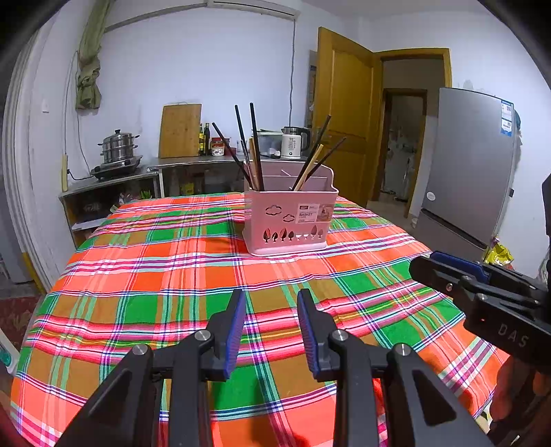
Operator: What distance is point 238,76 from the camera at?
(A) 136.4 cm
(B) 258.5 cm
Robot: (A) 136.4 cm
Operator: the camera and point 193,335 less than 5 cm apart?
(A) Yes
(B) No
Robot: (B) No
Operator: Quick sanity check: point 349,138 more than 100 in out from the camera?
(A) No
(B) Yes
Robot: (A) No
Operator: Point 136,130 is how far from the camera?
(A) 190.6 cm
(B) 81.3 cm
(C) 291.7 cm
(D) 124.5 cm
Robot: (D) 124.5 cm
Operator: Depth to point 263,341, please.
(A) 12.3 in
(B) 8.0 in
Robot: (B) 8.0 in
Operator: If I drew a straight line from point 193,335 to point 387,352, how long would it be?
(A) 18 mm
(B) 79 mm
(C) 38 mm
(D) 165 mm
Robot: (B) 79 mm
